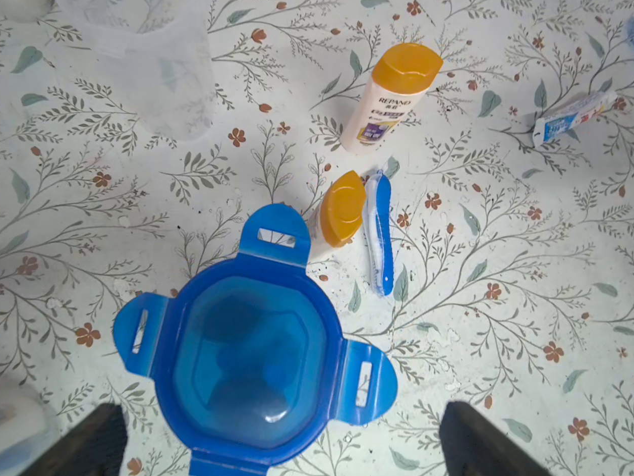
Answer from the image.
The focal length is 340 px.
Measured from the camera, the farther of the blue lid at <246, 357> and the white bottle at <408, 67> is the white bottle.
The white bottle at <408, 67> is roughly 3.9 cm across.
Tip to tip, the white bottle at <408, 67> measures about 10.8 cm.
